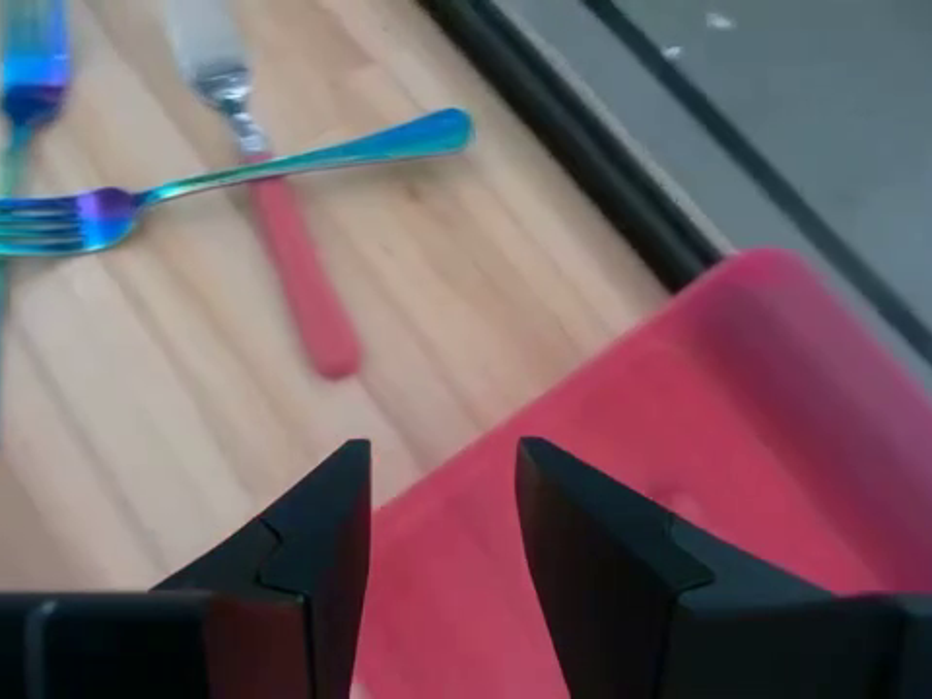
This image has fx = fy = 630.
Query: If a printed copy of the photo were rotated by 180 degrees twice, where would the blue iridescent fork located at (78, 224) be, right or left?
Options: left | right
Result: left
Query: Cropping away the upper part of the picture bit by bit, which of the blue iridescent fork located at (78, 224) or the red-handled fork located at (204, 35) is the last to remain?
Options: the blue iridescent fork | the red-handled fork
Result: the blue iridescent fork
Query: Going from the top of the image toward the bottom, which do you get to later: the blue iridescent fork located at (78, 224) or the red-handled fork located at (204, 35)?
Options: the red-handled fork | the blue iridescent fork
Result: the blue iridescent fork
